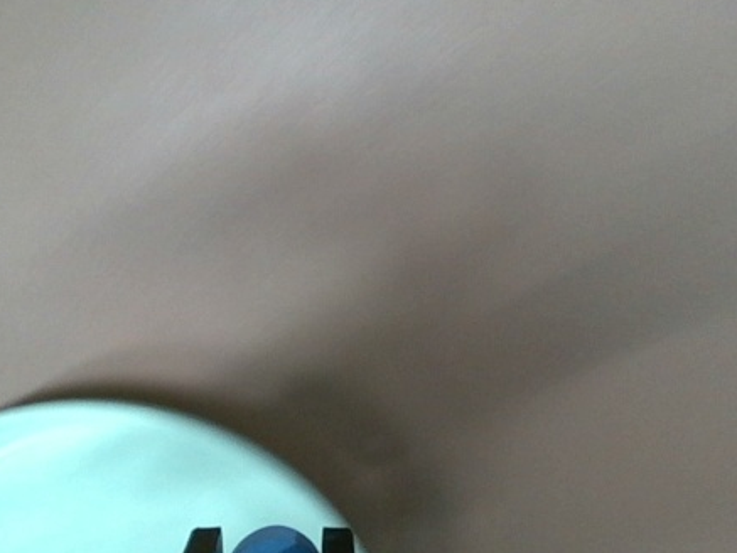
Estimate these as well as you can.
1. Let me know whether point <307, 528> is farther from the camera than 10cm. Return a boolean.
True
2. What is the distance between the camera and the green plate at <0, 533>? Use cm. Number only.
23
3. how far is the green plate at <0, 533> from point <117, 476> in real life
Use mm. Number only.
53
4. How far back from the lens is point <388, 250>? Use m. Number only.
0.22
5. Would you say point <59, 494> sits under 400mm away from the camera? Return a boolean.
True
